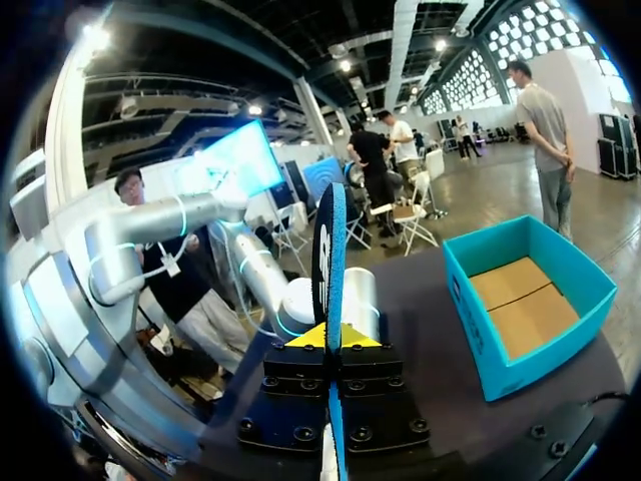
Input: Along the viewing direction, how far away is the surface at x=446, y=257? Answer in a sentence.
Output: The range from the camera to the surface at x=446, y=257 is 48 cm.
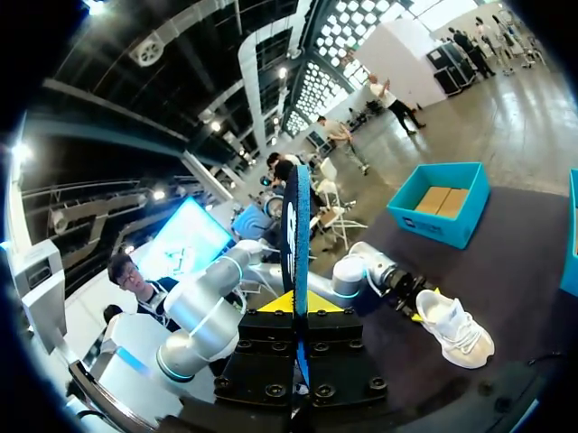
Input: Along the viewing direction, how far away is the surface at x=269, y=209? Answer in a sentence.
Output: The range from the camera to the surface at x=269, y=209 is 332 cm.
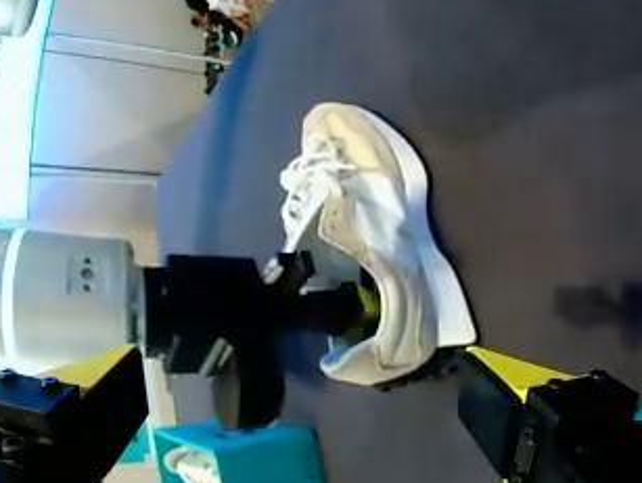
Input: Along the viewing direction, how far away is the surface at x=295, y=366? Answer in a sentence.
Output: The range from the camera to the surface at x=295, y=366 is 59 cm.
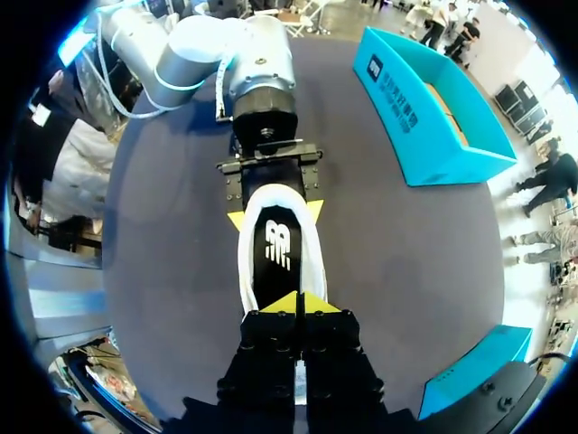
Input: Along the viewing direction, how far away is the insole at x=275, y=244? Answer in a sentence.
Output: The range from the camera to the insole at x=275, y=244 is 22 cm.
